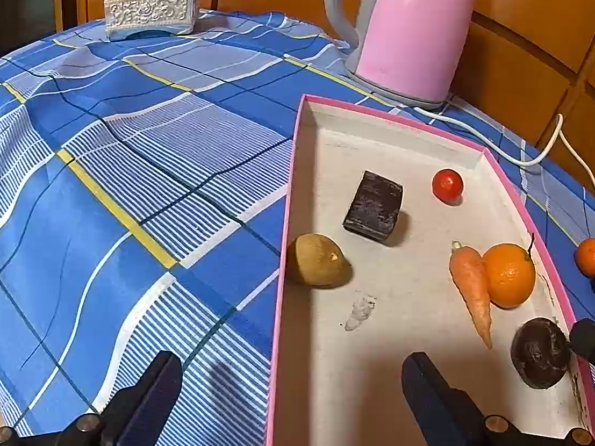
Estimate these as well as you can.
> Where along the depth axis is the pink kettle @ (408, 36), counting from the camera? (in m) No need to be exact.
0.29 metres
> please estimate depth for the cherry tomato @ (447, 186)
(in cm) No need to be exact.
23 centimetres
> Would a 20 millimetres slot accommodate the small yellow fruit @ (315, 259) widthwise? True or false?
false
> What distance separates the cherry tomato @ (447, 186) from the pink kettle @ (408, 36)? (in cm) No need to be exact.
21 centimetres
